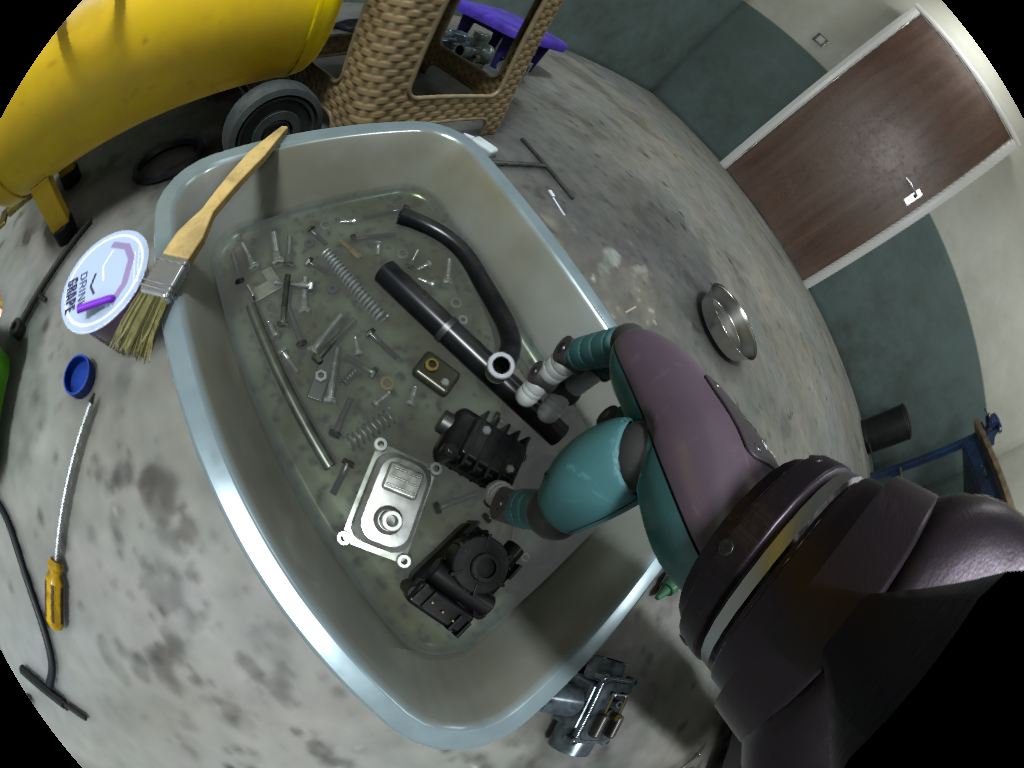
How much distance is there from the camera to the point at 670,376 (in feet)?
0.321

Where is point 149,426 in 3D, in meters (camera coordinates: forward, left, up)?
(0.147, 0.254, -0.030)

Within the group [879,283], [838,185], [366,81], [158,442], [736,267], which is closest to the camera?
[158,442]

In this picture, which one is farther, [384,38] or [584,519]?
[384,38]

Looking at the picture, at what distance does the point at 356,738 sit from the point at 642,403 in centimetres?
28.8

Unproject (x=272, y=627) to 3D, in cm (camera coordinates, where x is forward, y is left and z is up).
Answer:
(14.8, 15.5, -15.8)

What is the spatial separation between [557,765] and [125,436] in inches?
17.52

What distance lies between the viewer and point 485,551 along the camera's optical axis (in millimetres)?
179

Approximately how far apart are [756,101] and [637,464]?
265.0 cm

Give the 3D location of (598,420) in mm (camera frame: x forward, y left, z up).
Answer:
(187, -48, -20)

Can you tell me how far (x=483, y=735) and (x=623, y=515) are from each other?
0.188 m

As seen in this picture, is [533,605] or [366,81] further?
[366,81]

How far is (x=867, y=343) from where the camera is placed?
1414 millimetres

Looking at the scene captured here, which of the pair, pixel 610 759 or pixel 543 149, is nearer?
pixel 610 759

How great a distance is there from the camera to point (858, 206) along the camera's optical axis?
1.091m

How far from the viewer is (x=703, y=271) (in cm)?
61.5

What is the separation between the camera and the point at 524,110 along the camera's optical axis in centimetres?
54.3

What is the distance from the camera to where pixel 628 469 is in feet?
0.301

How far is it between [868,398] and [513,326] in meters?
2.780

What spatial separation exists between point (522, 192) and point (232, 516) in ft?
1.503

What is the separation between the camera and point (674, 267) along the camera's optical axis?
1.790 ft

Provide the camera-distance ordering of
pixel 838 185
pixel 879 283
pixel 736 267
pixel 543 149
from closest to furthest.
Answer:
pixel 543 149
pixel 736 267
pixel 838 185
pixel 879 283

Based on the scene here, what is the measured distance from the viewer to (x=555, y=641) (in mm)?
159
